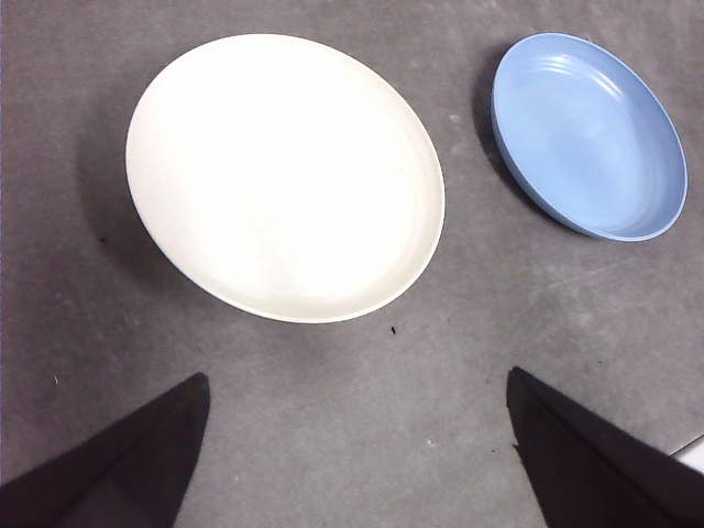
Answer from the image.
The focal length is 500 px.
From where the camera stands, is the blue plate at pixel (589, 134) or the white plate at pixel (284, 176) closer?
The white plate.
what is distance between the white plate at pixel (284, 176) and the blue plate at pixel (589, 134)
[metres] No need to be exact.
Approximately 0.29 metres.
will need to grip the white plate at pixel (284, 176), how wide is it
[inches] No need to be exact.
Approximately 8 inches.
